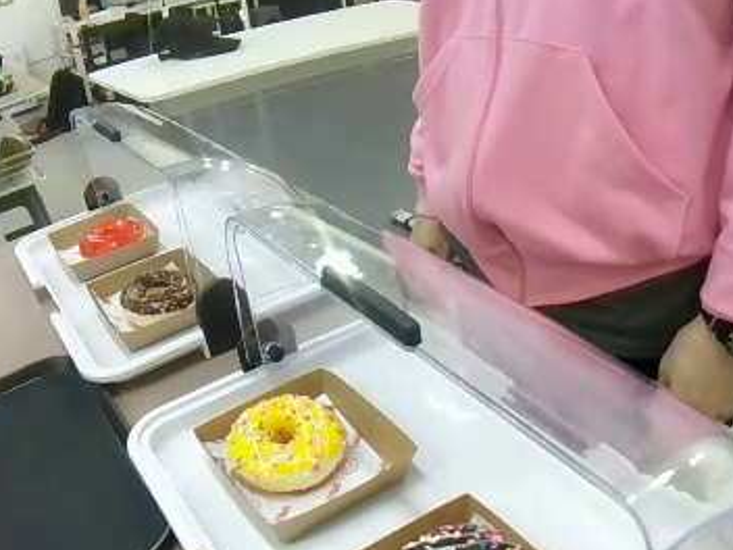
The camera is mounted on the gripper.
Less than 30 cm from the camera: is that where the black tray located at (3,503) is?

no

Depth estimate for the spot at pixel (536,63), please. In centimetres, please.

56.3 cm

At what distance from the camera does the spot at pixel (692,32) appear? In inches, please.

19.5 in

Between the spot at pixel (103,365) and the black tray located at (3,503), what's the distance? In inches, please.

7.9 in

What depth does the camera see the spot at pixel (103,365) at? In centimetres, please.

78.1 cm

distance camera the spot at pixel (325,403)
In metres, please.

0.596 m

